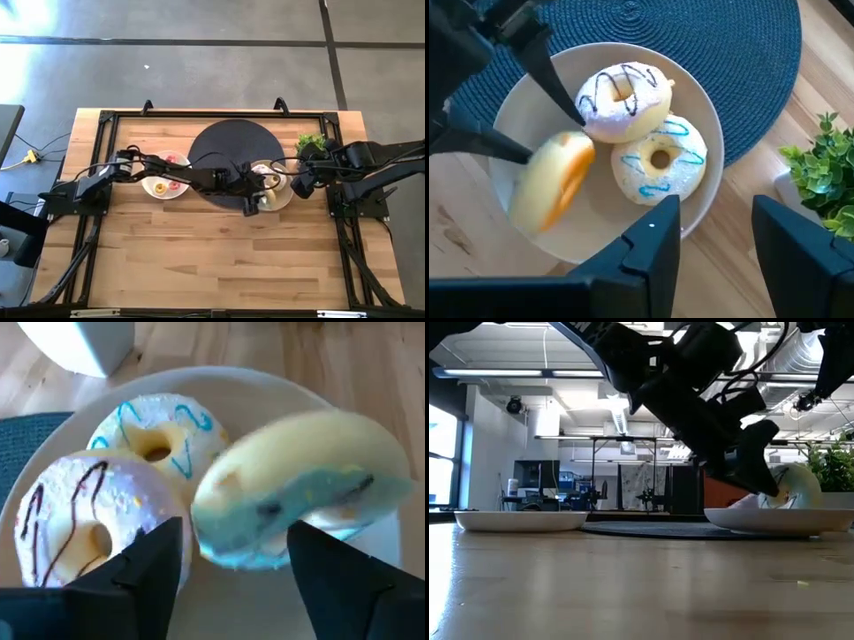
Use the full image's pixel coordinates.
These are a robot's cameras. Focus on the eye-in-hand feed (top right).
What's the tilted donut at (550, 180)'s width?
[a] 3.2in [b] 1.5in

[b] 1.5in

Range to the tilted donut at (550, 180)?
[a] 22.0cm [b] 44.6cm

[a] 22.0cm

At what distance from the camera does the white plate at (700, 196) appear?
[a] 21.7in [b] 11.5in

[b] 11.5in

